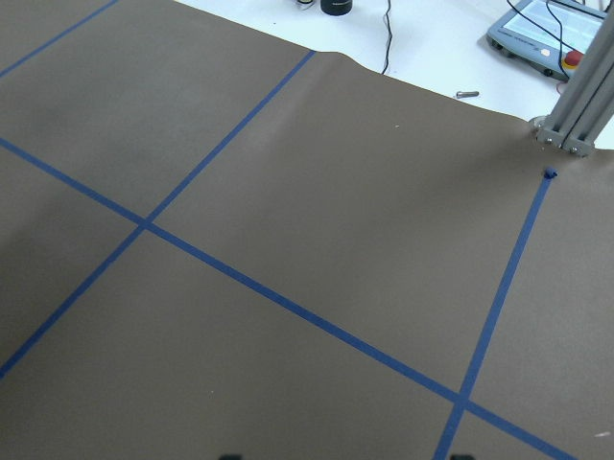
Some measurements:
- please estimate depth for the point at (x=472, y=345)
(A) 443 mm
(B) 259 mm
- A
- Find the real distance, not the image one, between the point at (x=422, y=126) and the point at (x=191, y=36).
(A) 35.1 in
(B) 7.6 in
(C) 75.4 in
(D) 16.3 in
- D
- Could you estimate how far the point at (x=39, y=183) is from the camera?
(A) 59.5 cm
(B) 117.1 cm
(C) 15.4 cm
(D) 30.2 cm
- A
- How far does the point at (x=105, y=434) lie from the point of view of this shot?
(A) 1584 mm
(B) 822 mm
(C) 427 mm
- C
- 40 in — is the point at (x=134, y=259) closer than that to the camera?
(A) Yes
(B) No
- A
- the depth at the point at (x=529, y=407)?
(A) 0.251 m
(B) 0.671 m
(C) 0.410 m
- C
